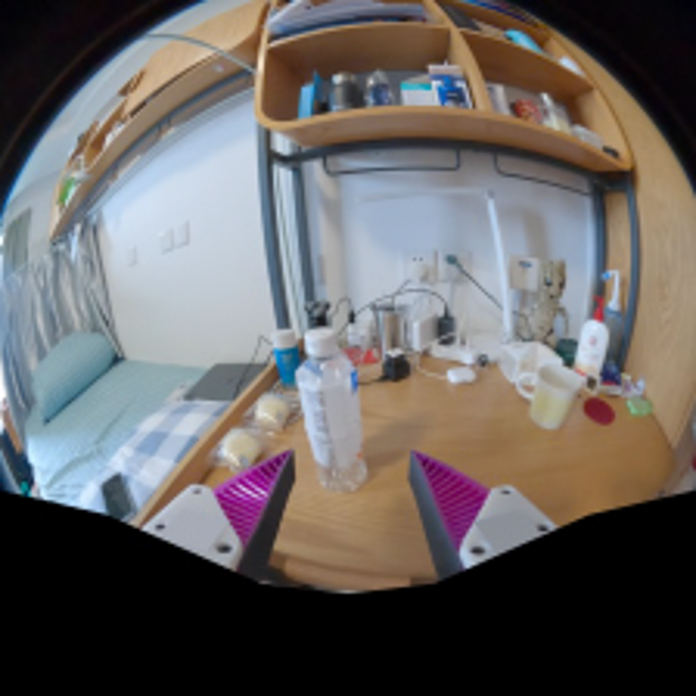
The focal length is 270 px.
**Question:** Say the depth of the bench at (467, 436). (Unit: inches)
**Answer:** Somewhere near 16.2 inches.

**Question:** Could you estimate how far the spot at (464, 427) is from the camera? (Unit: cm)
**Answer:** 43.4 centimeters or so.

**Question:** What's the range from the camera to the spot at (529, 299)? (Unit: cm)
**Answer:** 58.3 centimeters.

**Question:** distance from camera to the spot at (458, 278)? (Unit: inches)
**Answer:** Its depth is about 25.0 inches.

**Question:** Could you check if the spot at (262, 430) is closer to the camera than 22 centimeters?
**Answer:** No

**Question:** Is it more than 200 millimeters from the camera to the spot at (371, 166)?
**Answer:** Yes

